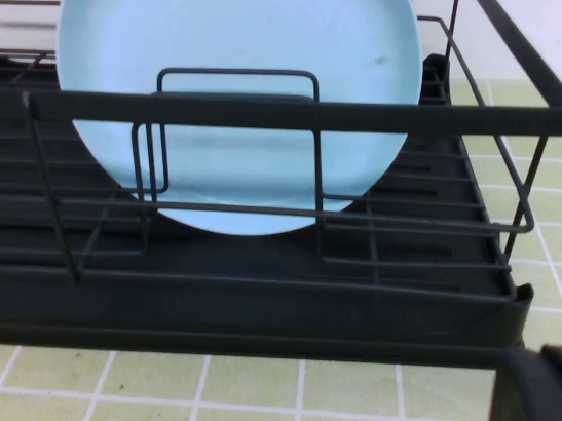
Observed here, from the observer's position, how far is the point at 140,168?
321 millimetres

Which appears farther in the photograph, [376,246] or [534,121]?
[376,246]

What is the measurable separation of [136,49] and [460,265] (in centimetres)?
19.5

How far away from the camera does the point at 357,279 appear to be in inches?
12.14

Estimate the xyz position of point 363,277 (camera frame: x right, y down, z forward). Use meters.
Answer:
(0.041, 0.034, 0.310)

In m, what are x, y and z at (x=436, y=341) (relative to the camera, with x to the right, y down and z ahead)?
(0.070, 0.060, 0.281)

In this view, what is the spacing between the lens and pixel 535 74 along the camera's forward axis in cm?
27.2

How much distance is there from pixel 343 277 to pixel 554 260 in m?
0.126

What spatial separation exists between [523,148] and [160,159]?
0.812 feet

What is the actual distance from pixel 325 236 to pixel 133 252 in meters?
0.101

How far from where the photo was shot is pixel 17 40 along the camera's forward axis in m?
0.562

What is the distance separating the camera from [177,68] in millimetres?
322

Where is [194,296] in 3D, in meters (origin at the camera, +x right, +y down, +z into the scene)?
(-0.041, 0.041, 0.298)

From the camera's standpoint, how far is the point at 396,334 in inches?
11.09

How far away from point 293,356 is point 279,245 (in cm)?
6.4

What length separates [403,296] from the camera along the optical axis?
0.298 metres

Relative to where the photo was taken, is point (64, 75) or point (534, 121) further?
point (64, 75)

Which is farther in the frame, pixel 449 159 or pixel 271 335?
pixel 449 159

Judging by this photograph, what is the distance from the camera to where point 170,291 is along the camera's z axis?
0.987 ft

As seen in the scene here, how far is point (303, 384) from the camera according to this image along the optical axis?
27.6 centimetres

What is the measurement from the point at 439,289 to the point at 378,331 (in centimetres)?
4.3
